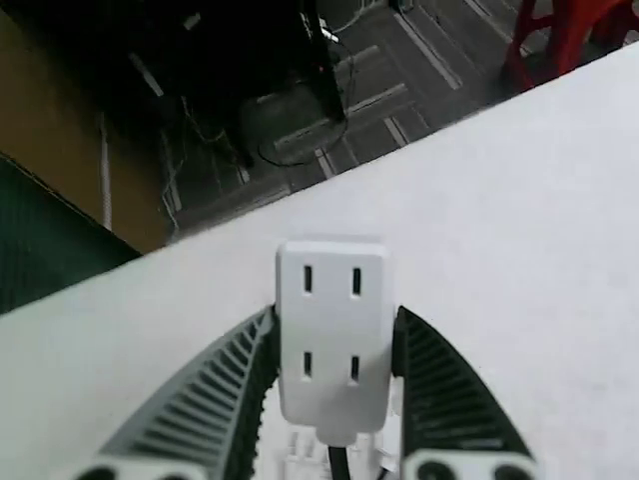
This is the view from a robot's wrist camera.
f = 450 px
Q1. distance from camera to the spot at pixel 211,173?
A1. about 161cm

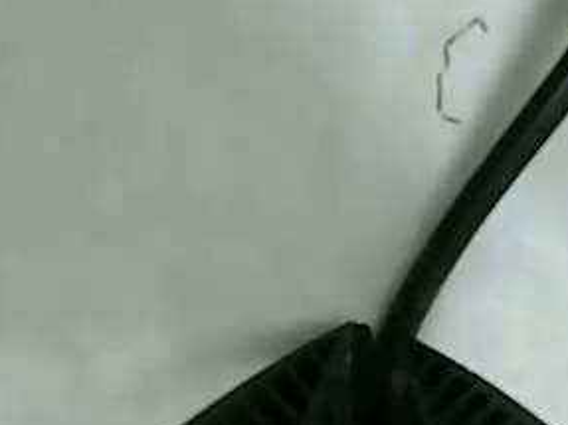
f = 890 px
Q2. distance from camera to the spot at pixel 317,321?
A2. about 12cm

